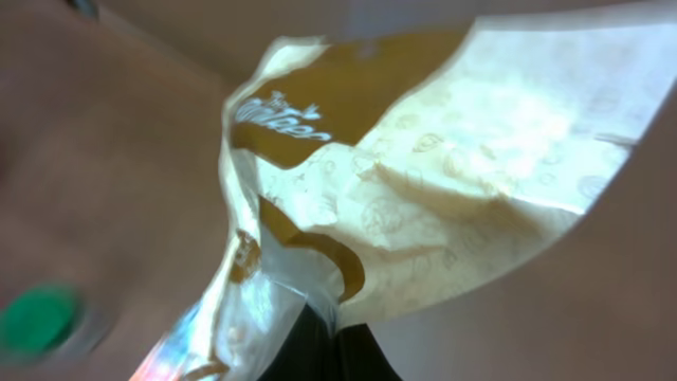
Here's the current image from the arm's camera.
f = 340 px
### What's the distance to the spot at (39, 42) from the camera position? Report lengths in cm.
approx. 66.8 cm

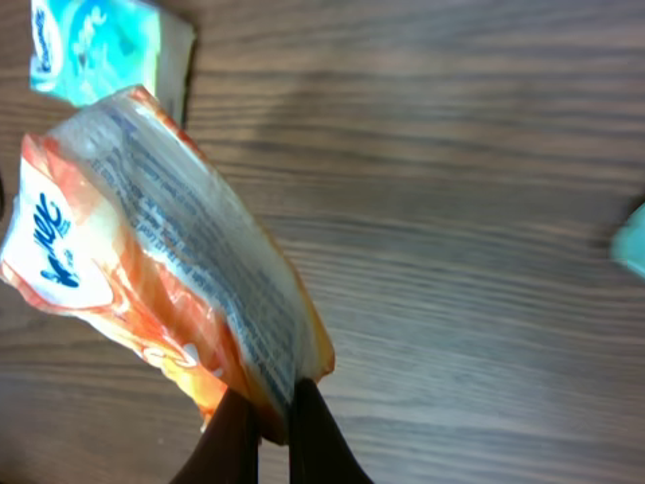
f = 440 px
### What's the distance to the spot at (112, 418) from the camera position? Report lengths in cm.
approx. 30.1 cm

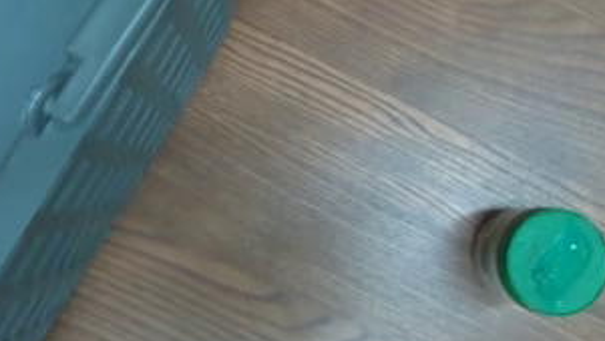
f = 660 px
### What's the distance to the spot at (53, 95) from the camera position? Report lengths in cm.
approx. 21.1 cm

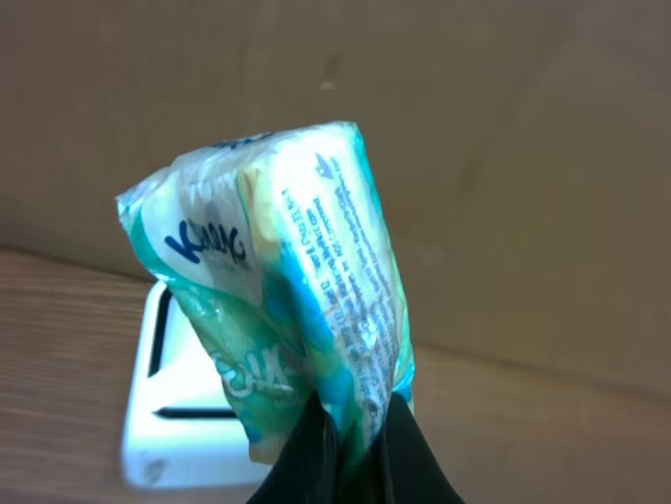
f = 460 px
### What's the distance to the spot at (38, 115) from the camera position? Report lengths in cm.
approx. 29.0 cm

